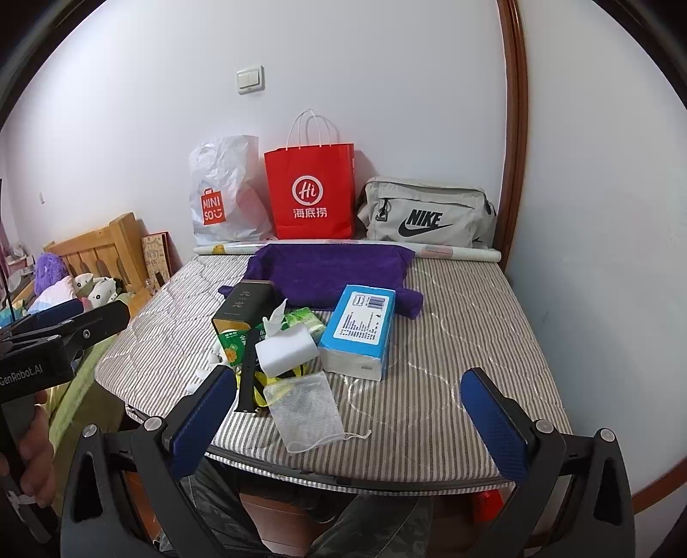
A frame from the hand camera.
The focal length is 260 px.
1. distance from camera to the spot at 193,286? Report lengths in millimetres. Digits only.
605
2. From the camera, how far is the spot at 299,307? Report lengths in millimetres. Digits only.
517
3. I'd like to know the distance between the spot at 470,294 and the spot at 527,275. Report lengths in millimetres. Digits only.
300
4. Judging from the image, how far is the spot at 193,286 from the spot at 182,165? Report lengths in millimetres. Digits only.
513
5. In this picture, how far from the camera is the spot at 470,294? Report lengths in millimetres. Digits only.
545
6. camera to the spot at 527,275 distance pls
Report lengths in millimetres. Digits only.
667
7. depth from camera for the spot at 182,165
Report lengths in millimetres. Digits only.
749
8. Taking depth into account, what's the distance between the spot at 450,175 and the spot at 299,307? Report lengths in millimetres. Digits only.
602
